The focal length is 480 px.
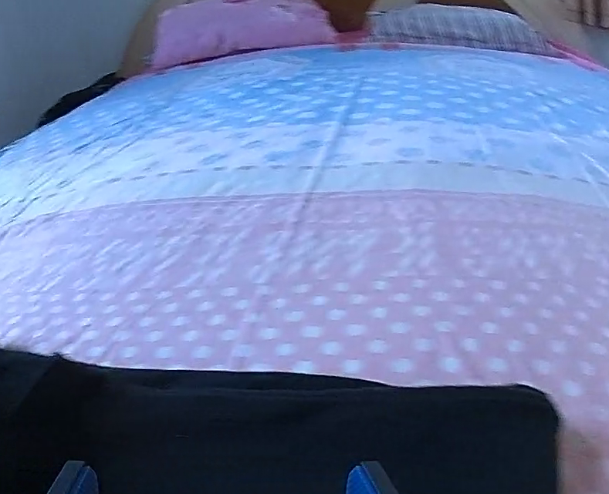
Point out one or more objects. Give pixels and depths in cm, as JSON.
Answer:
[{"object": "bed", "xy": [369, 247], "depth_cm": 34.5}]

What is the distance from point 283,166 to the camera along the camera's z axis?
0.503 m

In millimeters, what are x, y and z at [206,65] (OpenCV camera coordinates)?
(-267, -555, 1333)

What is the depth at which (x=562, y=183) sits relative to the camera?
0.427 m

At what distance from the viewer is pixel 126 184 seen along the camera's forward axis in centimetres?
52.4

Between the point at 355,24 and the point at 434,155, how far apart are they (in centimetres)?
139.7

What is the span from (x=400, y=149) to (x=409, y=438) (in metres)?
0.401

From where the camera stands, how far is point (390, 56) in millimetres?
1114

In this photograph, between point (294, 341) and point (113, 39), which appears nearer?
point (294, 341)

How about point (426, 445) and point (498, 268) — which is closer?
point (426, 445)

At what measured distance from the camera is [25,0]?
175.9cm

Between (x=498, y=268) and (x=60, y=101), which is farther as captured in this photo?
(x=60, y=101)

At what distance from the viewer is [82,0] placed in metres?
1.765

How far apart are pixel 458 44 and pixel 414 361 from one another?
53.35 inches

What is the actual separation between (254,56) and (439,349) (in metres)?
1.222

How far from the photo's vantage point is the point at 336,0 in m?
1.637

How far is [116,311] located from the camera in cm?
31.2

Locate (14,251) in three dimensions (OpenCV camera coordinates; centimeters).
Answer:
(-29.4, -0.6, 42.4)
